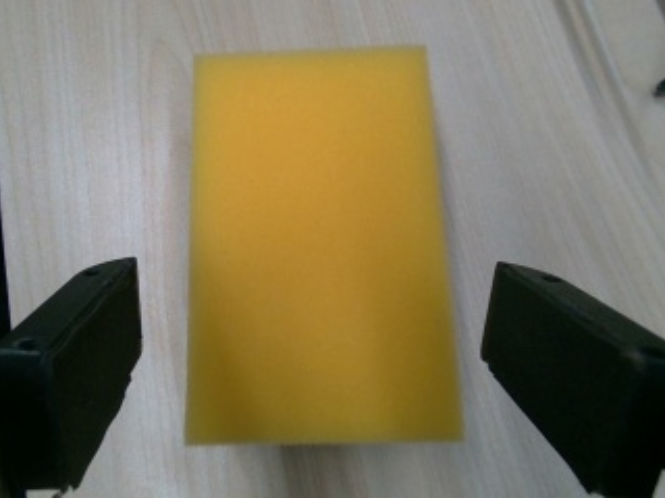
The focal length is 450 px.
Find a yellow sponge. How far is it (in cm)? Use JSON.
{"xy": [321, 335], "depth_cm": 11.6}
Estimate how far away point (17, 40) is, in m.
0.180
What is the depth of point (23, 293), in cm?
15.8
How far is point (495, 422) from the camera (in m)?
0.140
